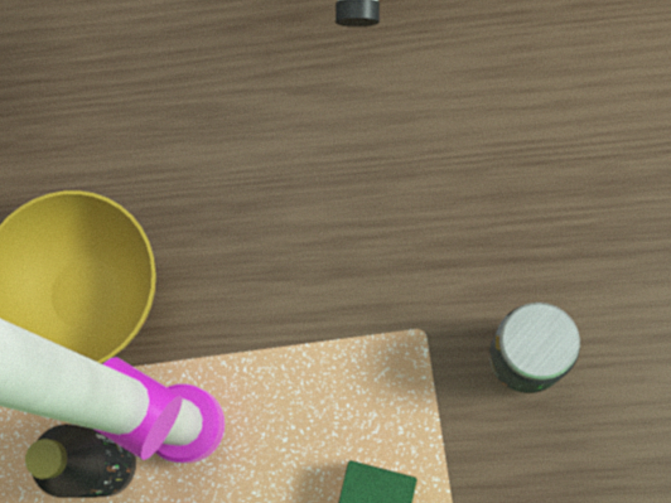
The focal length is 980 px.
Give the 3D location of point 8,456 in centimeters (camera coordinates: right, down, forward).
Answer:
(-31.2, 19.7, 92.0)

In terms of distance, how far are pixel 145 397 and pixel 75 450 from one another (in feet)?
0.42

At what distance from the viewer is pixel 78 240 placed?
0.95m

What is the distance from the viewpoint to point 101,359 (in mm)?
869

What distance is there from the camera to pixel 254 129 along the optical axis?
97.9cm

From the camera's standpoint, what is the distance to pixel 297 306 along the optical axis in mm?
932

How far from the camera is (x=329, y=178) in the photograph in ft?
3.15

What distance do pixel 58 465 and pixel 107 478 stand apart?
8.5cm

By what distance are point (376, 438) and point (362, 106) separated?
1.058 feet

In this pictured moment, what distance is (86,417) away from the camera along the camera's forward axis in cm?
59.5

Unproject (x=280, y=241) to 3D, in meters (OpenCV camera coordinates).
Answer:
(-0.053, -0.010, 0.949)

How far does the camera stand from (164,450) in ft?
2.87

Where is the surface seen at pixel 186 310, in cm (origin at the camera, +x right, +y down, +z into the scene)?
(-14.4, 5.7, 94.0)

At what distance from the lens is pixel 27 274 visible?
94.5cm

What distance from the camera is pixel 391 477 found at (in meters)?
0.85
